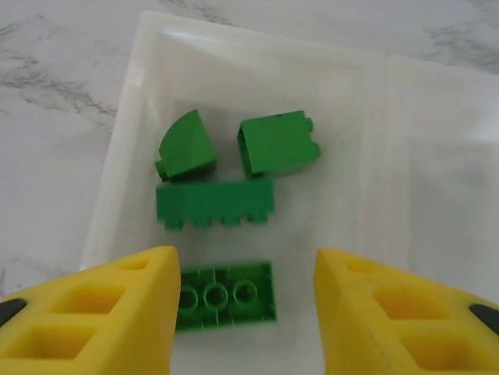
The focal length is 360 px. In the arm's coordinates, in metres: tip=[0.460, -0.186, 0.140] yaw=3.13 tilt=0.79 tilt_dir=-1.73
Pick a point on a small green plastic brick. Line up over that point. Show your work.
Small green plastic brick: at (232, 295)
Where the gripper would land: (218, 257)
Error right in the picture ~ 0.006 m
Error up in the picture ~ -0.020 m
Picture right, in the arm's axes = (cos(yaw), sin(yaw)) = (cos(3.13), sin(3.13)) = (-1.000, 0.012)
Picture up, in the arm's axes = (-sin(yaw), cos(yaw)) = (-0.012, -1.000)
Move = error right * picture right + error up * picture up = 0.006 * (-1.000, 0.012) + (-0.020) * (-0.012, -1.000) = (-0.006, 0.020) m
Target = tip + move = (0.460, -0.186) + (-0.006, 0.020) = (0.454, -0.166) m
Length of the move = sqrt((-0.006)**2 + 0.020**2) = 0.021 m
Lined up to begin with (within 0.02 m)? 0.021 >= 0.02, so no
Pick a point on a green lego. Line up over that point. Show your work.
Green lego: at (185, 149)
Where the gripper would land: (218, 257)
Error right in the picture ~ -0.022 m
Error up in the picture ~ 0.058 m
Picture right, in the arm's axes = (cos(yaw), sin(yaw)) = (cos(3.13), sin(3.13)) = (-1.000, 0.012)
Picture up, in the arm's axes = (-sin(yaw), cos(yaw)) = (-0.012, -1.000)
Move = error right * picture right + error up * picture up = -0.022 * (-1.000, 0.012) + 0.058 * (-0.012, -1.000) = (0.021, -0.058) m
Target = tip + move = (0.460, -0.186) + (0.021, -0.058) = (0.481, -0.244) m
Length of the move = sqrt(0.021**2 + (-0.058)**2) = 0.062 m
Lined up to begin with (within 0.02 m)? 0.062 >= 0.02, so no
